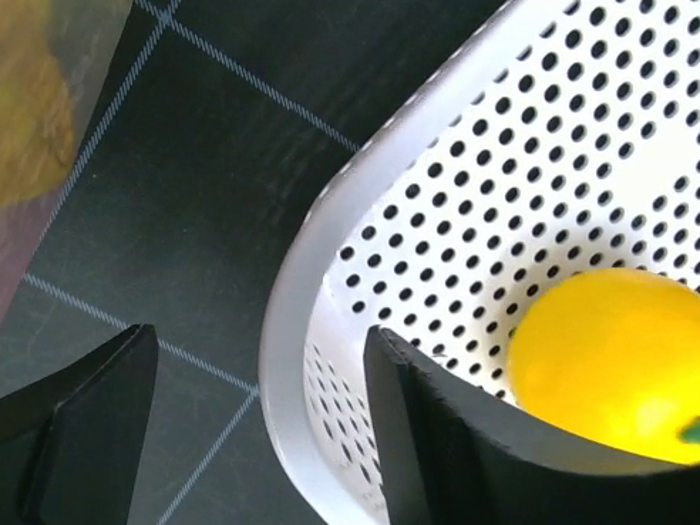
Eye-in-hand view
**Does the perforated white basket at pixel column 480, row 140 lie to the right of the gripper in the frame? Reply YES or NO.**
YES

**Is it more than 30 cm in a straight line from the gripper's fingertips to the smooth round yellow fruit at pixel column 616, row 353? Reply YES or NO.**
NO

**in the picture, is the perforated white basket at pixel column 480, row 140 down or up relative to the smooth round yellow fruit at pixel column 616, row 353?**
up

